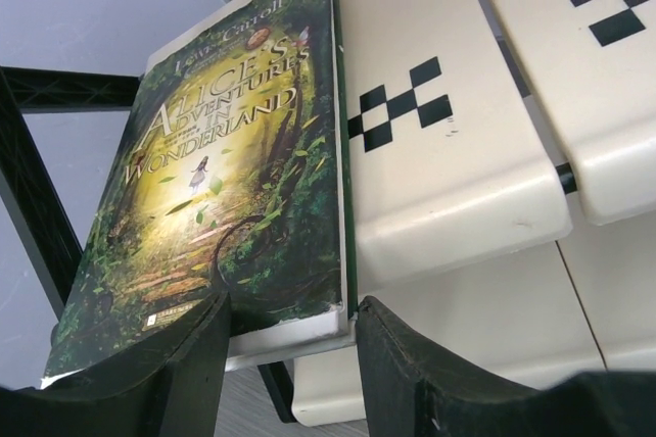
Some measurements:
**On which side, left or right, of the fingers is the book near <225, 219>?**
Left.

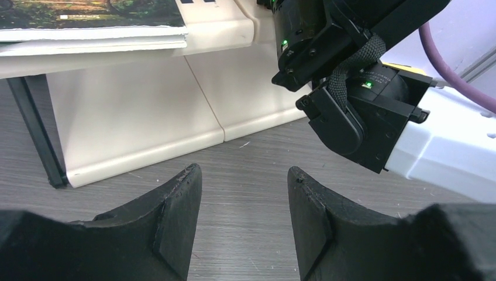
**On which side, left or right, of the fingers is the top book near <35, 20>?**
Left.

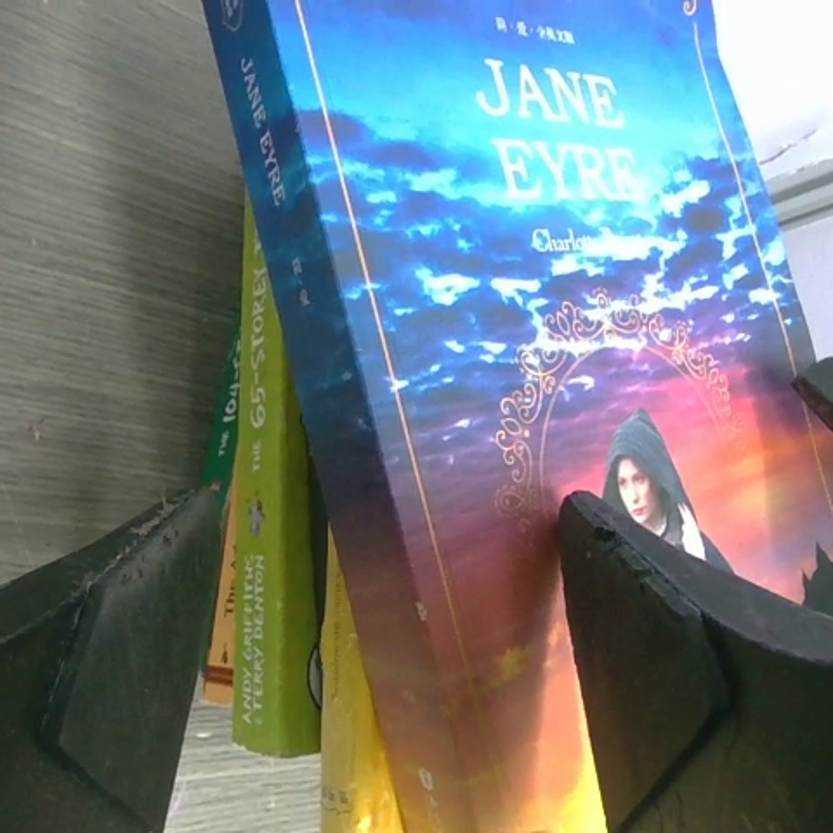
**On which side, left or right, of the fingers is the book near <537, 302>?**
Right.

